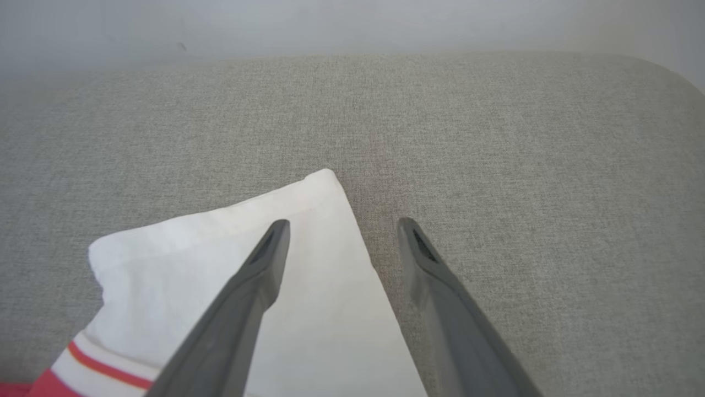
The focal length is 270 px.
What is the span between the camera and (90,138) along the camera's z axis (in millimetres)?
176

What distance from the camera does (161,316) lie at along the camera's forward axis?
0.419 feet

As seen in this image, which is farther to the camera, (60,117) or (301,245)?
(60,117)

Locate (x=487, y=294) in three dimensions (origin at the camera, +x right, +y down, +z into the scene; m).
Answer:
(0.066, 0.037, 0.132)

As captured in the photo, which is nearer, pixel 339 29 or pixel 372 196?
pixel 372 196

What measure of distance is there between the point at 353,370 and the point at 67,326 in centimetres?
14.5

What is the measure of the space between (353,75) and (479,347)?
7.54 inches

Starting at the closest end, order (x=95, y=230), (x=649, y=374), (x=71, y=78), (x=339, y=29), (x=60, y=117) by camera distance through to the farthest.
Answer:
1. (x=649, y=374)
2. (x=95, y=230)
3. (x=60, y=117)
4. (x=71, y=78)
5. (x=339, y=29)

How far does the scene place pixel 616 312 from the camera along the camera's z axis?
0.129 m

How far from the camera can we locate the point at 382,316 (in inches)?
5.00

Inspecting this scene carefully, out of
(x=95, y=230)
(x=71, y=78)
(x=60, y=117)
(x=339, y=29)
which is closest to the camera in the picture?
(x=95, y=230)

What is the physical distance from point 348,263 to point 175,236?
0.308ft

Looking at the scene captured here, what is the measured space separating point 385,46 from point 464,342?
1.257ft

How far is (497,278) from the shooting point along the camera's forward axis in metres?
0.135

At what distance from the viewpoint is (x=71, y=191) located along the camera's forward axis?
0.520 ft

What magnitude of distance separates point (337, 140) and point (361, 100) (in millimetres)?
39

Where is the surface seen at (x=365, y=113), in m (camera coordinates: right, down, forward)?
(0.009, -0.070, 0.178)

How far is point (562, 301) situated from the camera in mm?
130

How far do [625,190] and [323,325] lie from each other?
0.192 m

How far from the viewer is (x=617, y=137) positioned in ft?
0.566

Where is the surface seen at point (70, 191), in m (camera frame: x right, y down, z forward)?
(-0.173, -0.017, 0.158)

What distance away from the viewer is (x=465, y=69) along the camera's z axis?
19.8 cm

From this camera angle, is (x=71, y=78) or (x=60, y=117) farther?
(x=71, y=78)
